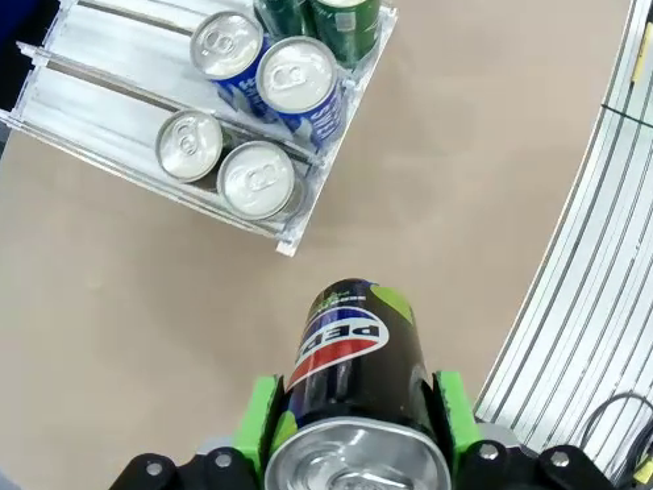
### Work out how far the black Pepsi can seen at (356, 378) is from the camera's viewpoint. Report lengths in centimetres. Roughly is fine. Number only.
13

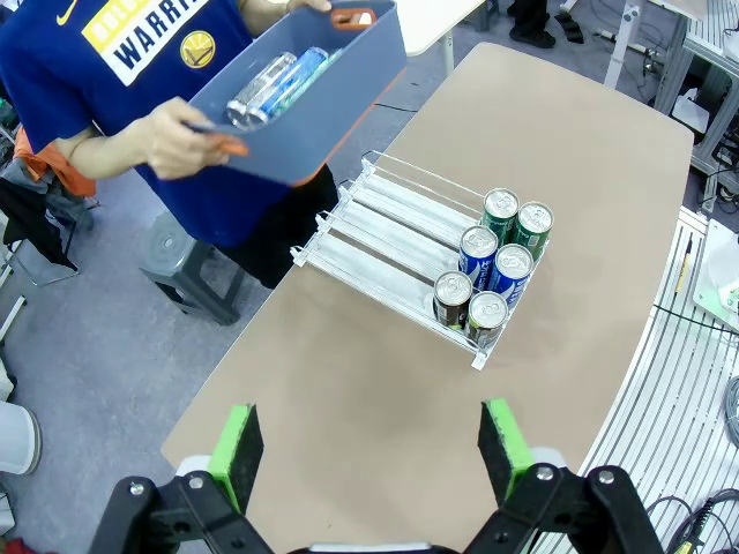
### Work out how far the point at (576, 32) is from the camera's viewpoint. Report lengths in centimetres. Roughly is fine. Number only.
215

